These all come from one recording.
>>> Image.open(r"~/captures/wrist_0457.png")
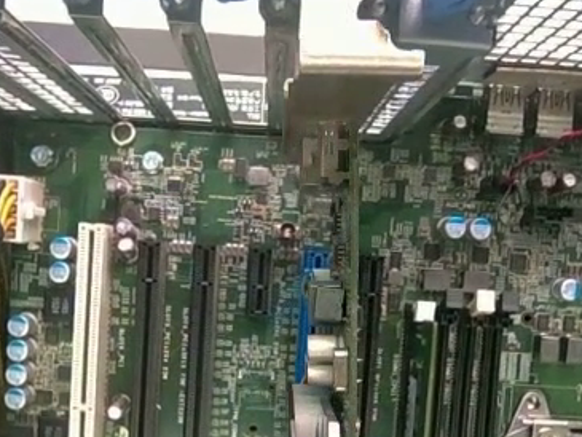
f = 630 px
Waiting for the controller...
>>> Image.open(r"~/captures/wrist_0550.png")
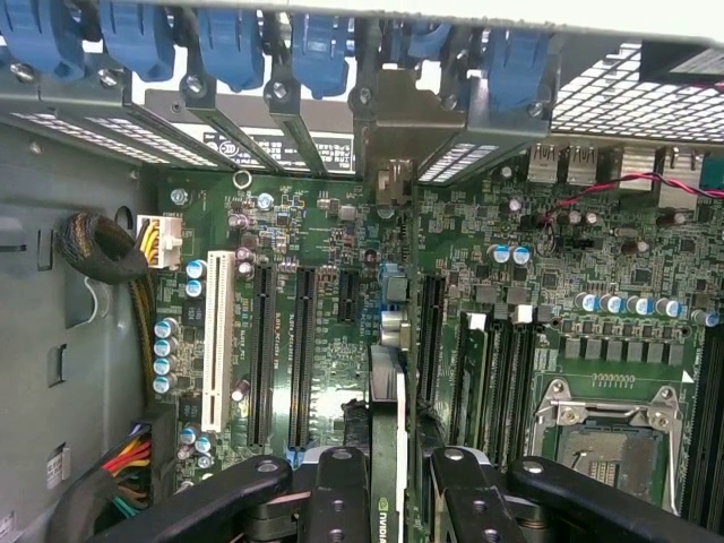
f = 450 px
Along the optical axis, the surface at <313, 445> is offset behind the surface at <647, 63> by 13.7 cm.
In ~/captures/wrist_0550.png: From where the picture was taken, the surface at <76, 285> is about 16.9 cm away.
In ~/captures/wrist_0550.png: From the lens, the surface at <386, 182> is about 18.5 cm away.
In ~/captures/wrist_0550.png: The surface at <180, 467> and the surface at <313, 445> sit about 6.8 cm from each other.
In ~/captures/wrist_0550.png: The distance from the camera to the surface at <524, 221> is 21.1 cm.
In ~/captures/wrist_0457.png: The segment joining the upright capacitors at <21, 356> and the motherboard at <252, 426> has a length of 9.0 cm.
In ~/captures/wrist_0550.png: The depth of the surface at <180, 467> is 22.3 cm.
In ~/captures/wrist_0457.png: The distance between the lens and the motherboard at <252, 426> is 23.3 cm.
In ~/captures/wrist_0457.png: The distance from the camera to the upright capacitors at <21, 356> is 22.6 cm.
